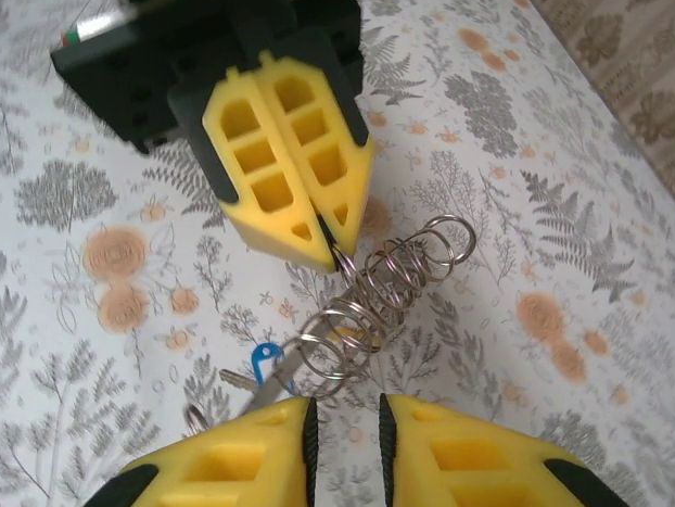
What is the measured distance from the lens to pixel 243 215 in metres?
0.125

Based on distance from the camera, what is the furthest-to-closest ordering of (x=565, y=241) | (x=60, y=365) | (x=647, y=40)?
(x=647, y=40)
(x=565, y=241)
(x=60, y=365)

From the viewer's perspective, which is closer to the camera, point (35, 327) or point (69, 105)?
point (35, 327)

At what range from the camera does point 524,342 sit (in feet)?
1.134

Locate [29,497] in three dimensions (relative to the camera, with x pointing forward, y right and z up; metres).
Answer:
(0.223, -0.162, -0.128)

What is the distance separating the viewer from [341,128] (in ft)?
0.425

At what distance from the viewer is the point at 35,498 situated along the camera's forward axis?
0.223m

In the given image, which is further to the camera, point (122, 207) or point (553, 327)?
point (553, 327)

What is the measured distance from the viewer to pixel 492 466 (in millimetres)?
67

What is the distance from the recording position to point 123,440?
0.245 metres

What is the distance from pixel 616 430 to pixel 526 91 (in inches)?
15.08

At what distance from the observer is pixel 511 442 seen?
68mm

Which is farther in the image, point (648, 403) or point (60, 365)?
point (648, 403)

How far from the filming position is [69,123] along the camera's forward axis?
1.081ft

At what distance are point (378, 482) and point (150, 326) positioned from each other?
17.9cm

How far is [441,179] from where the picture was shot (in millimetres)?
405

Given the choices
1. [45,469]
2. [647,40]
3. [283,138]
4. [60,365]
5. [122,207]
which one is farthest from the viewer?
[647,40]

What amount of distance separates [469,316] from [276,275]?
0.159 metres

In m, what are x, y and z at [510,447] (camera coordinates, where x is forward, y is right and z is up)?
(0.066, 0.028, -0.031)

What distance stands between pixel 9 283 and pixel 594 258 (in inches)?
18.97

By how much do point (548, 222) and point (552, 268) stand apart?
0.053 metres

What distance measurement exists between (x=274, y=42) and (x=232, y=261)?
0.680ft

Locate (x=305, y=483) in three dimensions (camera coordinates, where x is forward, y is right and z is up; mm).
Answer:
(73, -6, -40)
